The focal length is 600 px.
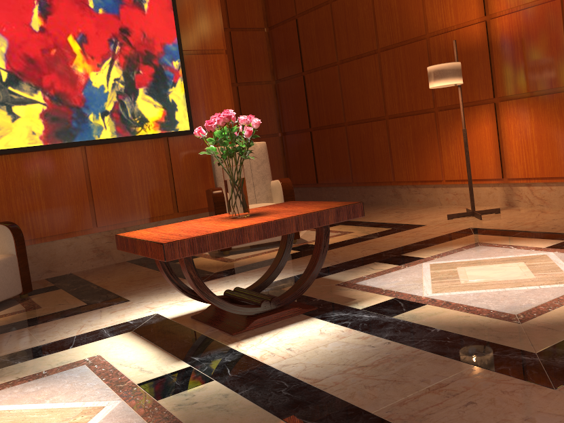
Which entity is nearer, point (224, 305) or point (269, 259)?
point (224, 305)

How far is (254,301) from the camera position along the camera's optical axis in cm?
321

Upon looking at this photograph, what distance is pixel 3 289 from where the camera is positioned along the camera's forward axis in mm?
4387

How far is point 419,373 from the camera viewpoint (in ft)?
7.36

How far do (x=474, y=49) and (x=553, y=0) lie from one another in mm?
929

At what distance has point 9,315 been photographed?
13.6ft

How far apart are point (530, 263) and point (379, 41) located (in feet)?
13.6

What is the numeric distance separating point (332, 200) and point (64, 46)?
14.1 feet

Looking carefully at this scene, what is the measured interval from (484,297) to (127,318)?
2042mm

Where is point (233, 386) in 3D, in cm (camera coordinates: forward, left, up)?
(236, 19, -68)

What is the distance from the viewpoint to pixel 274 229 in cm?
300

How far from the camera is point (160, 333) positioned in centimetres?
323

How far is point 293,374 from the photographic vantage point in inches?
94.6

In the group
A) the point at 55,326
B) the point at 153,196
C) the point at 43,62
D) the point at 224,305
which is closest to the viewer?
the point at 224,305

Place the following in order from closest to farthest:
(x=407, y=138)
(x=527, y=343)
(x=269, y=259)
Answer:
1. (x=527, y=343)
2. (x=269, y=259)
3. (x=407, y=138)

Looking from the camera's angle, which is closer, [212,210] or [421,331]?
[421,331]

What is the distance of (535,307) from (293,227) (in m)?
1.21

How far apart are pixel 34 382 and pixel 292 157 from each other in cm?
664

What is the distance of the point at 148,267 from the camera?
5292 mm

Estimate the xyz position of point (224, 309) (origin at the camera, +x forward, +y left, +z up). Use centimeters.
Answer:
(303, 28, -49)

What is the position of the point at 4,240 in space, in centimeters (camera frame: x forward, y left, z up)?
(455, 207, -21)

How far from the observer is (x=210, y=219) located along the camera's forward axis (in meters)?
3.43

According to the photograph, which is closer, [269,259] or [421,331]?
[421,331]
